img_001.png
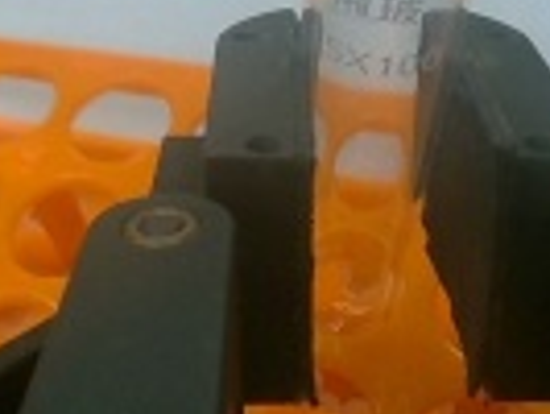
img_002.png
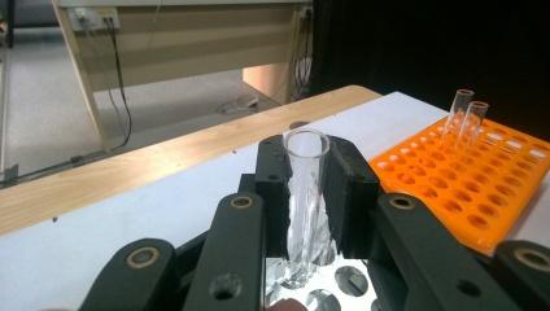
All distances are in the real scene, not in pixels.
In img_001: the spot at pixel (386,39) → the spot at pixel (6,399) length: 39 mm
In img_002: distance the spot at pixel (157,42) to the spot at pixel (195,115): 573 mm
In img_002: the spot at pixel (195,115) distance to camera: 1824 mm
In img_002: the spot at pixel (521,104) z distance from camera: 904 mm
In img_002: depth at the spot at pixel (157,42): 1326 mm
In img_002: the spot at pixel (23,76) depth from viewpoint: 2186 mm
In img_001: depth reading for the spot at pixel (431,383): 124 mm
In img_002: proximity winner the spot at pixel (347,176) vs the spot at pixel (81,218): the spot at pixel (347,176)
